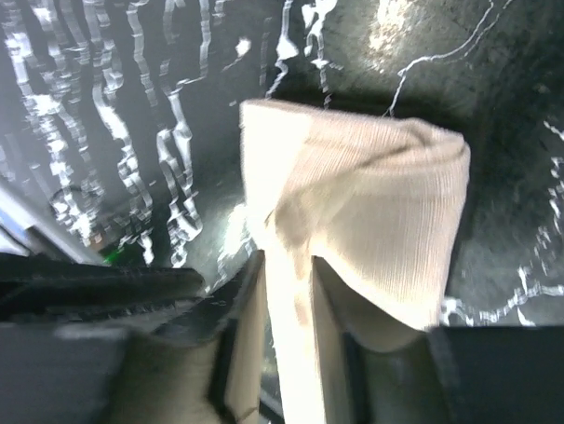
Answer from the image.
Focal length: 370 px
Question: Tell me which of pixel <45, 273> and pixel <411, 72> is more distant from the lens.
Answer: Pixel <45, 273> sits farther back.

Question: Pixel <349, 374> is how far from pixel <411, 72>?
Answer: Approximately 4.0 in.

Question: How far apart, point to point, are pixel <403, 260> and pixel <197, 188>?
Answer: About 5.0 in, straight-line.

Question: distance camera pixel <197, 188>
Answer: It's 8.4 in away.

Question: Pixel <288, 68> or pixel <349, 374>: which one is nearer the camera?
Answer: That would be pixel <349, 374>.

Question: 1.5 in: is pixel <233, 304> farther than that from the camera? Reply YES or NO.
Answer: YES.

Question: Work out how far pixel <403, 260> is from the camera's viewpoint.
Answer: The camera is 5.2 in from pixel <403, 260>.

Question: Measure the straight-line distance from pixel <233, 304> to pixel <288, 68>.
Answer: That's roughly 3.7 in.

